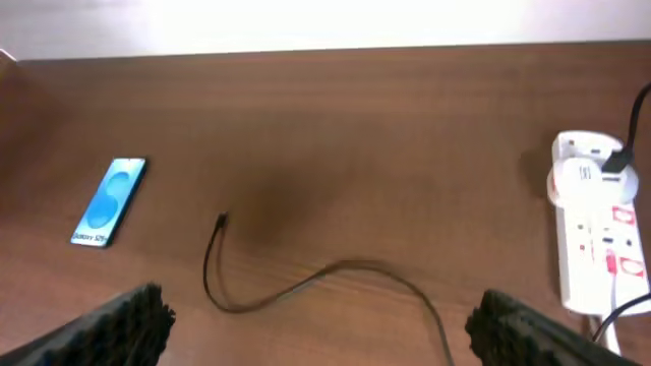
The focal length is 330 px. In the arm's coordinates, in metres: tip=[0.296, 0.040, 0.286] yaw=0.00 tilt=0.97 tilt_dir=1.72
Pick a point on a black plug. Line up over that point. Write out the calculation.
Black plug: pixel (615, 161)
Going straight down, the gripper lands at: (383, 355)
Offset right in the picture ≈ 0.243 m
Offset up in the picture ≈ 0.163 m
Picture right, in the arm's axes = (cos(yaw), sin(yaw)) = (cos(0.00), sin(0.00)) = (1.000, 0.000)
Picture up, in the arm's axes = (-sin(yaw), cos(yaw)) = (0.000, 1.000)
Move = offset right * picture right + offset up * picture up = 0.243 * (1.000, 0.000) + 0.163 * (0.000, 1.000) = (0.243, 0.163) m
Target = tip + move = (0.296, 0.040) + (0.243, 0.163) = (0.539, 0.203) m
Distance to move = sqrt(0.243^2 + 0.163^2) = 0.293 m
Lined up to begin with (within 0.02 m)? 0.293 >= 0.02, so no
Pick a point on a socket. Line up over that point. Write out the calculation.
Socket: pixel (596, 244)
Going straight down, the gripper lands at: (383, 355)
Offset right in the picture ≈ 0.224 m
Offset up in the picture ≈ 0.097 m
Picture right, in the arm's axes = (cos(yaw), sin(yaw)) = (cos(0.00), sin(0.00)) = (1.000, 0.000)
Picture up, in the arm's axes = (-sin(yaw), cos(yaw)) = (0.000, 1.000)
Move = offset right * picture right + offset up * picture up = 0.224 * (1.000, 0.000) + 0.097 * (0.000, 1.000) = (0.224, 0.097) m
Target = tip + move = (0.296, 0.040) + (0.224, 0.097) = (0.520, 0.137) m
Distance to move = sqrt(0.224^2 + 0.097^2) = 0.244 m
Lined up to begin with (within 0.02 m)? 0.244 >= 0.02, so no
